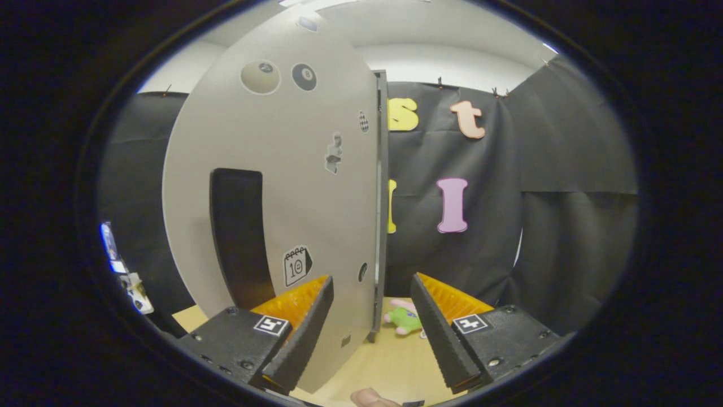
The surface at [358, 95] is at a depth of 11.5 in.
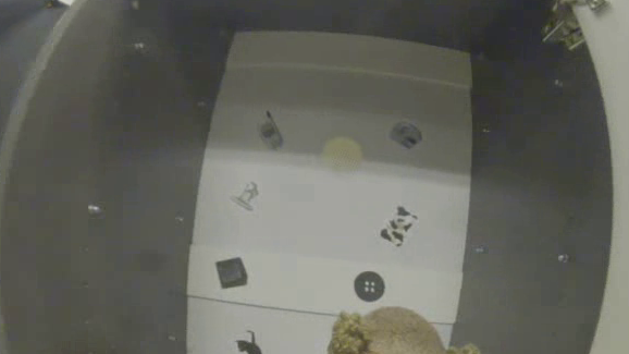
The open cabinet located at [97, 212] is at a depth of 10.0 in.
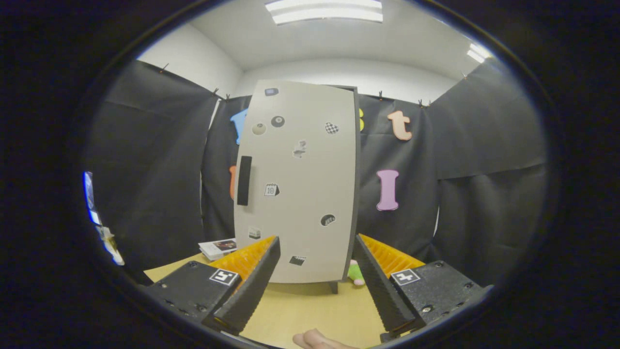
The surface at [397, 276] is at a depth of 2.5 in.
